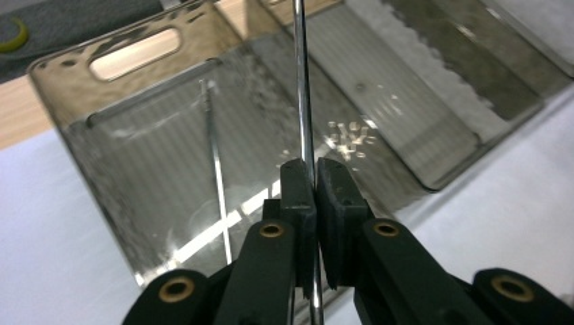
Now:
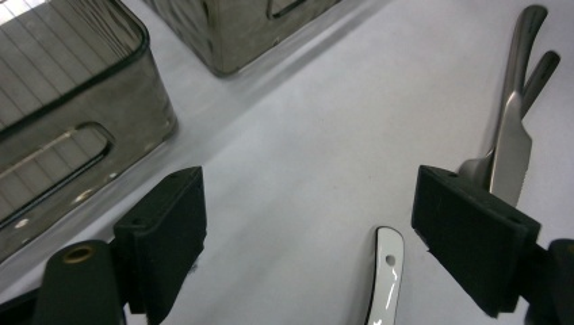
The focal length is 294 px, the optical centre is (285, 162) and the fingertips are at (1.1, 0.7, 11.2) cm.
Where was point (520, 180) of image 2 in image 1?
out of view
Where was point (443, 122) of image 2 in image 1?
[543, 261]
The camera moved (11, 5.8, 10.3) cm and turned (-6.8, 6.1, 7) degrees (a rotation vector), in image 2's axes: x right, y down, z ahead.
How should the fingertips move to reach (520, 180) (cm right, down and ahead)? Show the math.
Match in image 1: out of view, so can't triangulate
Depth: about 18.5 cm
Right of the camera: about 15.0 cm
Down from the camera: about 1.2 cm
Offset = (right, down, depth) - fingertips = (15.0, 1.2, 18.5) - (1.1, 0.7, 11.2) = (13.9, 0.5, 7.3) cm
Would the fingertips close on that exact spot? no
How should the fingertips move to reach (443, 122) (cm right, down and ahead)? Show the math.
Match in image 1: (543, 261)
Lens distortion: small
Corrected for the turn = (543, 261) rotated by (6.8, -6.1, -7) degrees = (494, 191)
Disparity in y = 191 - 122 = 69 px
Pixels from centre = 191 - 162 = 29 px
Depth = (focal length * move down - pixels from centre * move ahead) / disparity = (294 * 5.8 - 29 * 10.3) / 69 = (1705.2 - 298.7) / 69 = 1406.5 / 69 = 20.4 cm
Right of the camera = (x - centre x) * depth / focal length = (443 - 285) * 20.4 / 294 = 11.0 cm
Down from the camera = (y - centre y) * depth / focal length = (122 - 162) * 20.4 / 294 = -2.8 cm
Offset = (right, down, depth) - fingertips = (11.0, -2.8, 20.4) - (1.1, 0.7, 11.2) = (9.9, -3.5, 9.2) cm
Would the fingertips close on that exact spot? no
